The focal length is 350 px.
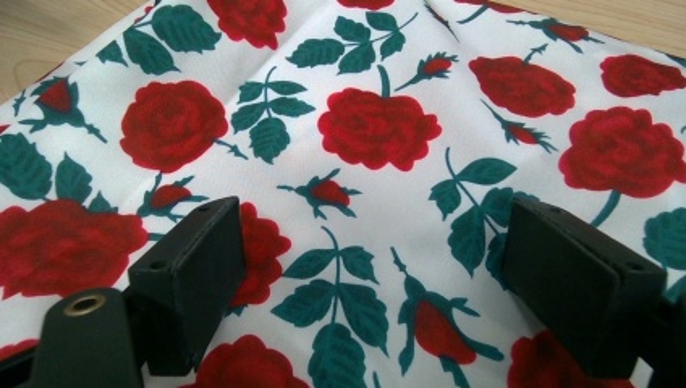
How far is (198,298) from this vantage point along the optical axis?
0.217 feet

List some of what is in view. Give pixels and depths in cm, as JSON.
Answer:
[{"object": "flat cloth", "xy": [381, 128], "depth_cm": 11.8}]

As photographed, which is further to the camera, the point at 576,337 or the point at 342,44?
the point at 342,44

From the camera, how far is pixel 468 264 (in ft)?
0.30

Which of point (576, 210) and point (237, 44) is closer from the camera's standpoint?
point (576, 210)

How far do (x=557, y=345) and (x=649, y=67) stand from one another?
0.10m

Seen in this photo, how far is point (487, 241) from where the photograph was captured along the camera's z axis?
0.10 m

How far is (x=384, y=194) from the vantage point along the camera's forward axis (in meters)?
0.11

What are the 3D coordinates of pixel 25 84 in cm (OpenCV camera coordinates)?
(-12.7, -4.4, 14.0)

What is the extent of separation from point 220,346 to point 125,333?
3.2 centimetres

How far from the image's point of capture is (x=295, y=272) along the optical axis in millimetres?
97

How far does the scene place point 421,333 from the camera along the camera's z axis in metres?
0.09

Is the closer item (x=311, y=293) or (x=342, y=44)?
(x=311, y=293)

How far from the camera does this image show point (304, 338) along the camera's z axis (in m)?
0.09

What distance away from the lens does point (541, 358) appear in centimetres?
7.7

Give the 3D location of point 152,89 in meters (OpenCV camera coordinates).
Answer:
(-0.068, -0.037, 0.125)

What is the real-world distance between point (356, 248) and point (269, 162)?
41 mm

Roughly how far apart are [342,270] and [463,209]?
0.04 m
